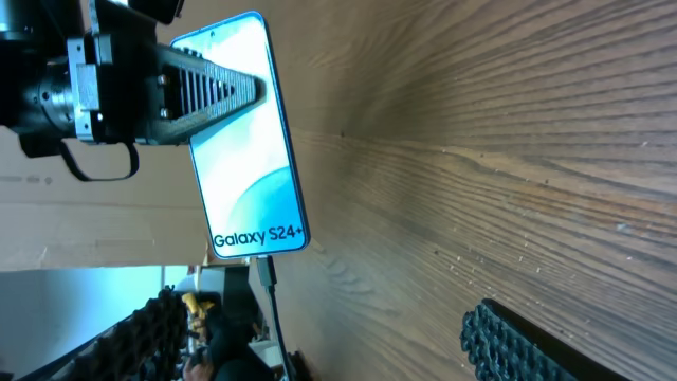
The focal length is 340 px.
Straight-line range from the fingertips to the phone: 6.3 in.
